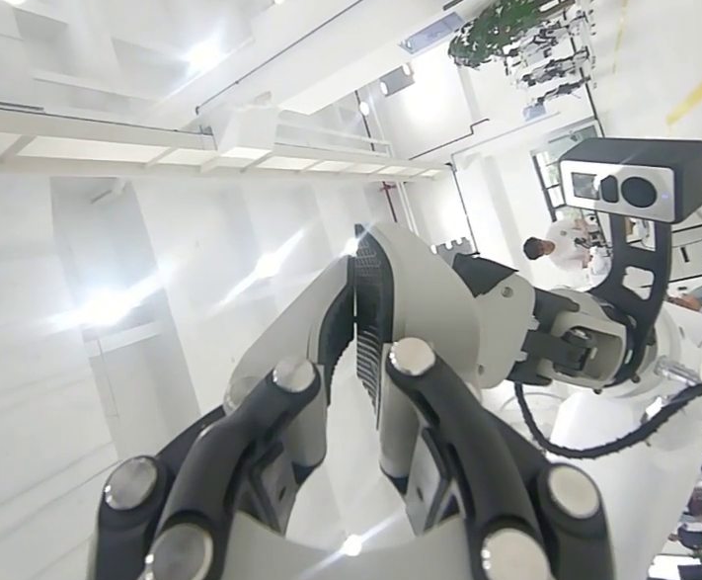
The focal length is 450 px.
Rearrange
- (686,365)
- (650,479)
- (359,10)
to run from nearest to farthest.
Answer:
(686,365)
(650,479)
(359,10)

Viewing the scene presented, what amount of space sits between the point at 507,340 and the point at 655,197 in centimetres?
10.9

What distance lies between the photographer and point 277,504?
0.09m

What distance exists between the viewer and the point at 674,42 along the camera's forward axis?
10.413ft

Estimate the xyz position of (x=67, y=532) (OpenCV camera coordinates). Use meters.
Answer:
(-2.434, 2.046, 4.002)

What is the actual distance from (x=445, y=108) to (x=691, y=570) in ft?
21.39

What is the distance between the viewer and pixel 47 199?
4.13 m

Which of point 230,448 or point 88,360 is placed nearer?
point 230,448

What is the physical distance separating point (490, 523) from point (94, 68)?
17.184 ft

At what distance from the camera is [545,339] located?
222 mm

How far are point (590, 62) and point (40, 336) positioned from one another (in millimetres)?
7235

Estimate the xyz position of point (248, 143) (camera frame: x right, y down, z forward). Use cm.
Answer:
(-124.7, -180.5, 521.0)

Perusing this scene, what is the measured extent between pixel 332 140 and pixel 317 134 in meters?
0.29

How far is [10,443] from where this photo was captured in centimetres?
380.2

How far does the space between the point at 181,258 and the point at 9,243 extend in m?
1.49

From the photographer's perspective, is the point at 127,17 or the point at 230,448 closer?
the point at 230,448

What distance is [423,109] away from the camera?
7.08m

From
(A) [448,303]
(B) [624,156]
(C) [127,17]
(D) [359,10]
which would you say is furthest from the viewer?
(D) [359,10]

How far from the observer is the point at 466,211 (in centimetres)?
718.4

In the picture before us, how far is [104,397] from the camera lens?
13.958 feet

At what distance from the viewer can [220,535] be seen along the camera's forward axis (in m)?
0.07

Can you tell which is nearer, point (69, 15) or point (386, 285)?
point (386, 285)

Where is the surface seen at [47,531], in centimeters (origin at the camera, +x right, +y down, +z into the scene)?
(-254.9, 199.4, 391.9)
